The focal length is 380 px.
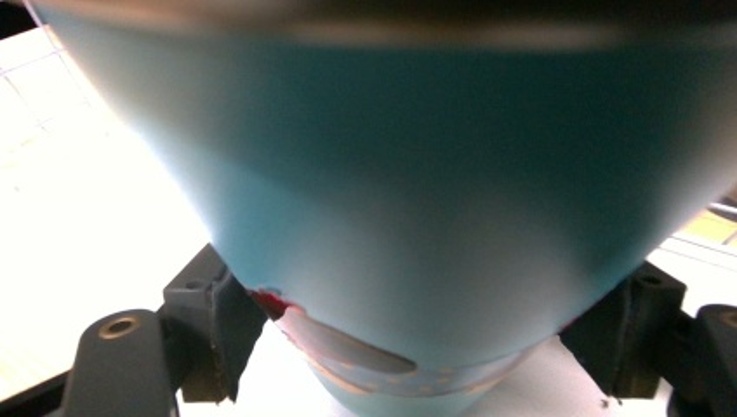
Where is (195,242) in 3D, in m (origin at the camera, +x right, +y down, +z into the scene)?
(-0.080, 0.016, 0.175)

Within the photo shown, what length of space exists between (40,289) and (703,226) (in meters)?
0.310

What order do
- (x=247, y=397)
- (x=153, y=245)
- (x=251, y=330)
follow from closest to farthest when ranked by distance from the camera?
(x=251, y=330) → (x=247, y=397) → (x=153, y=245)

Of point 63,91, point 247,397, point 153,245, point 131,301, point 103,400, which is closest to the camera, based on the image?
point 103,400

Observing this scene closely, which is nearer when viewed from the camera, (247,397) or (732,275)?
(247,397)

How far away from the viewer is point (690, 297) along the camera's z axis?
16.2 centimetres

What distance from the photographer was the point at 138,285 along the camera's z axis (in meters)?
0.157

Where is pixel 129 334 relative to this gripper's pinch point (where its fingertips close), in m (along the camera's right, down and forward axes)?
(-0.048, 0.014, -0.051)

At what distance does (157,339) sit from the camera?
2.37 inches

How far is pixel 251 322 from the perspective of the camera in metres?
0.082

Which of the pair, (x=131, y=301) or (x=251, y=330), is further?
(x=131, y=301)

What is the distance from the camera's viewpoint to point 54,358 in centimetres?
13.8

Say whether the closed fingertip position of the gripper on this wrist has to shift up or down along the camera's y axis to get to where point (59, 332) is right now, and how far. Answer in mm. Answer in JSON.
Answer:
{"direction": "down", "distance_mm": 41}

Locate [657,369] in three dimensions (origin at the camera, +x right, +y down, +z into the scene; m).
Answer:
(0.054, 0.030, 0.070)

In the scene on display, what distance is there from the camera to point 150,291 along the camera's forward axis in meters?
0.155

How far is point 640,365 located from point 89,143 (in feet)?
0.905

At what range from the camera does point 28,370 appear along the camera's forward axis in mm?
135

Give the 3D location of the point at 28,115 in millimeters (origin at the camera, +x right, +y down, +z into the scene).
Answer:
(-220, -60, 244)

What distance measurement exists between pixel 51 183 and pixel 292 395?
0.582 feet

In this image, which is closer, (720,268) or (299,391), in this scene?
(299,391)

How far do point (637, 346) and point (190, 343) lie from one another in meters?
0.082

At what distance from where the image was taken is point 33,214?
0.184m

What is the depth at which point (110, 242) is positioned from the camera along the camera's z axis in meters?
0.173

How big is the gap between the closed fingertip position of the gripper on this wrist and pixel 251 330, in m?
0.050

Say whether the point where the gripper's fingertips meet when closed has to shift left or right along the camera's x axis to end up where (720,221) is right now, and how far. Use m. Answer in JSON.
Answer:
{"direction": "right", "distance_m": 0.175}

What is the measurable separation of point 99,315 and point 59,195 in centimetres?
8.6
